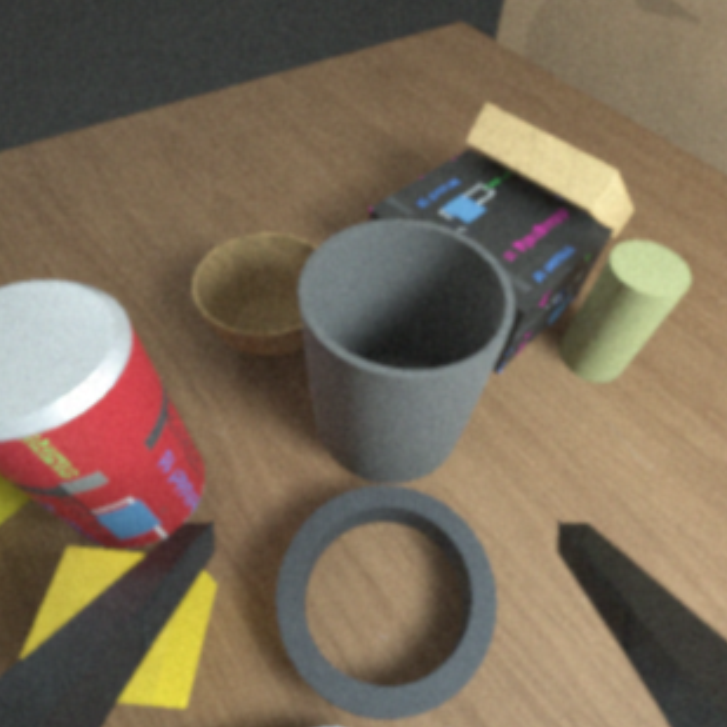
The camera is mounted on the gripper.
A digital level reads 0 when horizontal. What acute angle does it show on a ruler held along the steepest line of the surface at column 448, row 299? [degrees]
89°
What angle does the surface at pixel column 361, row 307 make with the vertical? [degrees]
1°
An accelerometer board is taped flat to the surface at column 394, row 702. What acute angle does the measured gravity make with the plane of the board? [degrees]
90°
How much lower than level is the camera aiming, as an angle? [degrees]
54°
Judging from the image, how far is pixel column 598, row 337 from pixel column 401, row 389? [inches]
6 inches
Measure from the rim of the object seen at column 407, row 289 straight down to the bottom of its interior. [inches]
4 inches
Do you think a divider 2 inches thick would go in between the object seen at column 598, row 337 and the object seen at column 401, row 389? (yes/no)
yes
